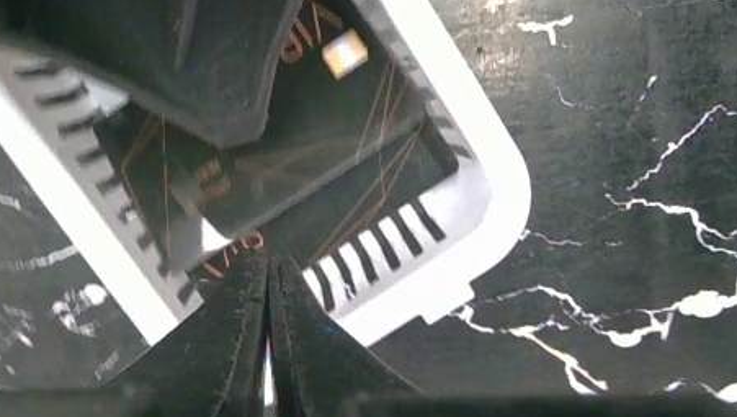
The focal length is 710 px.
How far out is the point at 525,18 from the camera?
0.217 metres

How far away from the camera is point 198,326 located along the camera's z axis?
98mm

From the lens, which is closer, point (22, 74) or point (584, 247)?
point (22, 74)

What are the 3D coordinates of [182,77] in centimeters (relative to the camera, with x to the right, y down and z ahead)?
(-4.1, -2.8, 14.9)

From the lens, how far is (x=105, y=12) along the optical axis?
12.9 centimetres

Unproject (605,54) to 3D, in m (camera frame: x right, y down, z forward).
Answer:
(0.071, -0.047, 0.222)

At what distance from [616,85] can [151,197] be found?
14.4 centimetres

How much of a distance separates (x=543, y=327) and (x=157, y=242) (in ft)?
0.408

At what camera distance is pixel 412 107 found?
0.208 metres

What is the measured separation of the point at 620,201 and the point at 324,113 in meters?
0.097

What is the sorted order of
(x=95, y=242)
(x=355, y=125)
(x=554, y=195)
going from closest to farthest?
(x=95, y=242) < (x=355, y=125) < (x=554, y=195)

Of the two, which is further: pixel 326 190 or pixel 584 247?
pixel 584 247

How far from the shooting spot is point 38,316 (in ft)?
0.721

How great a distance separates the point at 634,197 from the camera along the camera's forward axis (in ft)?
0.755

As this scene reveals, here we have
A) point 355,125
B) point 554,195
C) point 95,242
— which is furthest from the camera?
point 554,195

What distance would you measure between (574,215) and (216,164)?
0.367 ft

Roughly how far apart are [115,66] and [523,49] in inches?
5.07

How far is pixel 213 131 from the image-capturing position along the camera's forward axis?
0.165 metres

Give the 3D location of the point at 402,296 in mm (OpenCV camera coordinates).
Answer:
(8, 23, 188)

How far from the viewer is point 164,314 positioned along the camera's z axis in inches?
7.24

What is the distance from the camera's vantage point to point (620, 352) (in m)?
0.238

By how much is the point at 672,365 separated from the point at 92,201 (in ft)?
0.615
